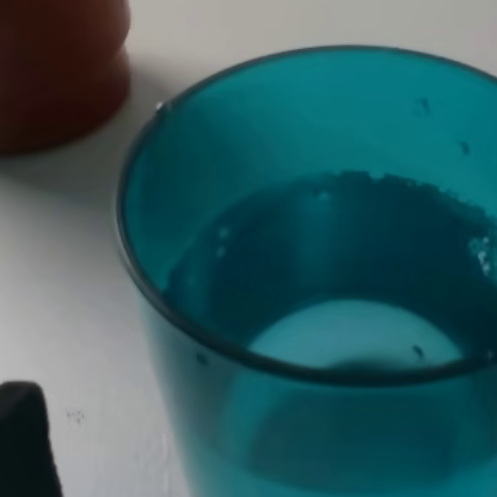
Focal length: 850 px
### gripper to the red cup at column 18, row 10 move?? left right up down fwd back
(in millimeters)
93 mm to the left, 27 mm up and 147 mm forward

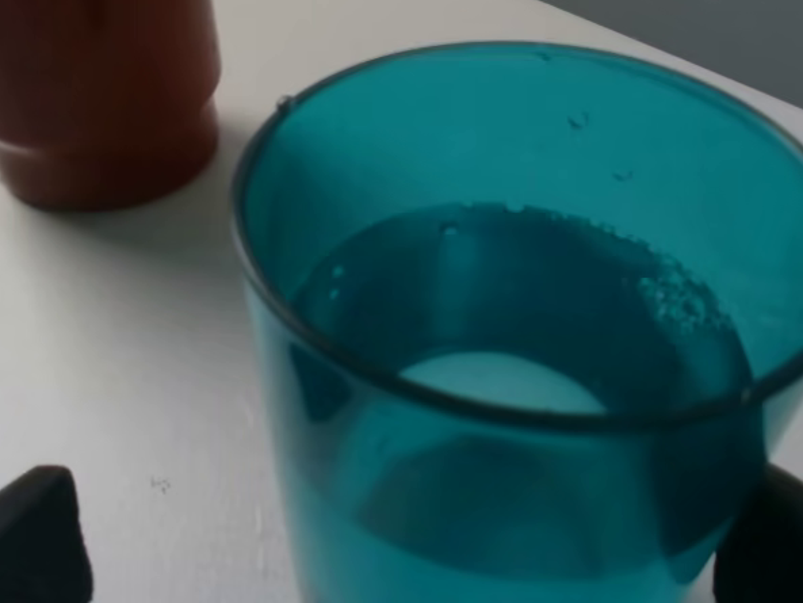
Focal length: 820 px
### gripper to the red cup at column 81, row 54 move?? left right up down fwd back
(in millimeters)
75 mm to the left, 44 mm up and 126 mm forward

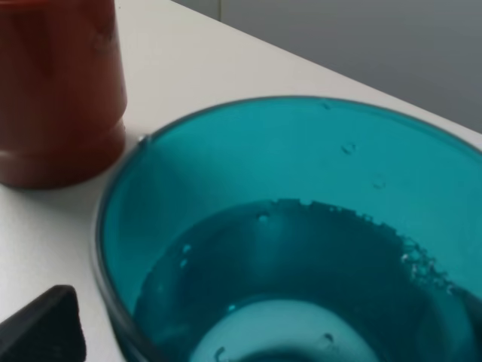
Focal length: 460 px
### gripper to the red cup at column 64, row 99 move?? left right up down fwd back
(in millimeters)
77 mm to the left, 29 mm up and 103 mm forward

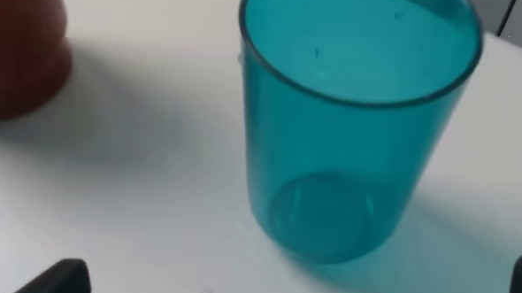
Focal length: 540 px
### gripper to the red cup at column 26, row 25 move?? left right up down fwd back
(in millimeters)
121 mm to the left, 23 mm up and 167 mm forward

